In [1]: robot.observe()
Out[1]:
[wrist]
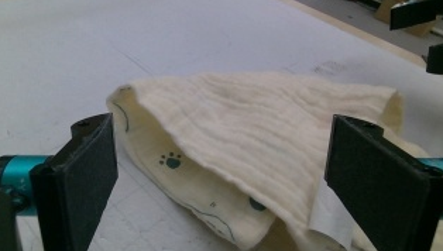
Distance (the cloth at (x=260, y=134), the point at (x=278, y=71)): 0.16 meters.
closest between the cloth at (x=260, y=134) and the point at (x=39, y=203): The point at (x=39, y=203).
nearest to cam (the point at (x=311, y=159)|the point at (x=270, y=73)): The point at (x=311, y=159).
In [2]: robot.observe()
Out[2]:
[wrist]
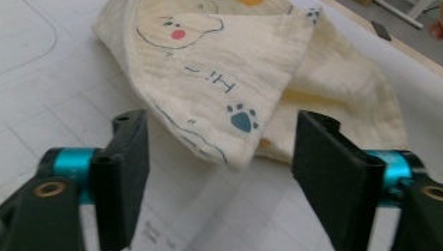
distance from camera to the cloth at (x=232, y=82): 0.16 meters.
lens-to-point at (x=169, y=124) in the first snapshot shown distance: 0.17 meters.
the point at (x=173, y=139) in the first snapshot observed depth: 0.17 meters.
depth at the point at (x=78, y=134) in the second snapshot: 0.14 meters.
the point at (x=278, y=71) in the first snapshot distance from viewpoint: 0.33 meters.
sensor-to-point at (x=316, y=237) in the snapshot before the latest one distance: 0.14 meters.
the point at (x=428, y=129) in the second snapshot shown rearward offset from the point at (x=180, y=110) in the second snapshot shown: 0.15 meters.
